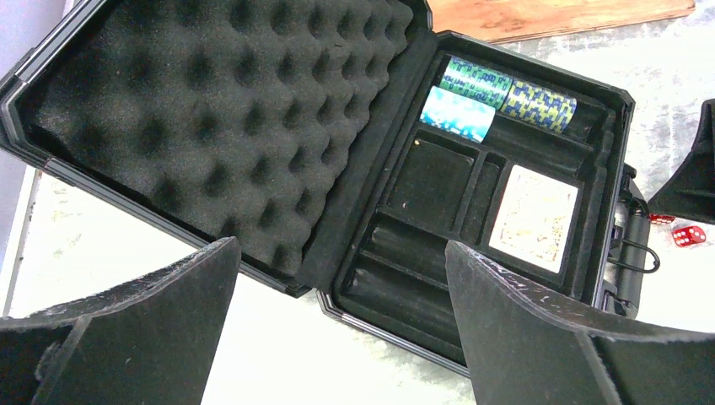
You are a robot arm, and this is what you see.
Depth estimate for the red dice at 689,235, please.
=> 352 millimeters.
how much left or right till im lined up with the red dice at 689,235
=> Right by 331 millimeters.
